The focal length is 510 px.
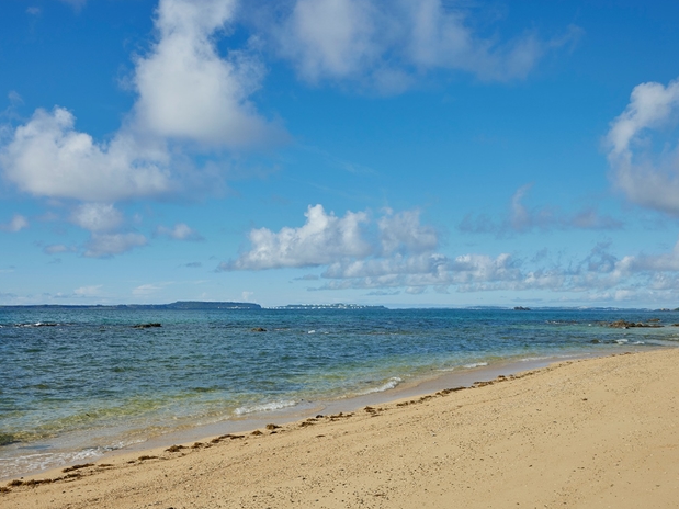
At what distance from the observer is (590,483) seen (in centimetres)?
705

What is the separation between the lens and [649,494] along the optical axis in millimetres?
6605

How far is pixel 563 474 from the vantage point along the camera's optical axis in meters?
7.44

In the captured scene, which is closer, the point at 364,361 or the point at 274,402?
the point at 274,402

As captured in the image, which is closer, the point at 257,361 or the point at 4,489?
the point at 4,489

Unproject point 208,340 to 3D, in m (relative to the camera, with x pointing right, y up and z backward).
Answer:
(-11.95, -7.94, -46.37)

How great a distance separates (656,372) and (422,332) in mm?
43488

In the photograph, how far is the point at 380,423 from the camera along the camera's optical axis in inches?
472

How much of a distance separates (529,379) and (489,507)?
14293mm

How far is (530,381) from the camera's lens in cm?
1851

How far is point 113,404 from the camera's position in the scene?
16298mm

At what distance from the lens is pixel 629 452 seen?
8.31 m

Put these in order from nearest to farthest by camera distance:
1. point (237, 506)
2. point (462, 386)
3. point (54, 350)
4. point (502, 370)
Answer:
point (237, 506), point (462, 386), point (502, 370), point (54, 350)

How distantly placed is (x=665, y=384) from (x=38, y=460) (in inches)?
637

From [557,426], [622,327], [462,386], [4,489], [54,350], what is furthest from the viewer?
[622,327]

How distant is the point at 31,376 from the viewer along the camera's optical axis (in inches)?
867

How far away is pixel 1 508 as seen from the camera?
7.35m

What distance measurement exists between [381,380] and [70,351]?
2406 cm

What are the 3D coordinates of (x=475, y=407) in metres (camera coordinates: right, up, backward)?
(3.53, -4.00, -13.31)

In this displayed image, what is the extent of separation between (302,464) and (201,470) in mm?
1765

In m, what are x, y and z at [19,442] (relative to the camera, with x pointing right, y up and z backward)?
(-7.58, -4.47, -11.90)

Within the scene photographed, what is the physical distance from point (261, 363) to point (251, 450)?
17.8 m

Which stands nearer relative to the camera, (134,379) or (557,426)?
(557,426)
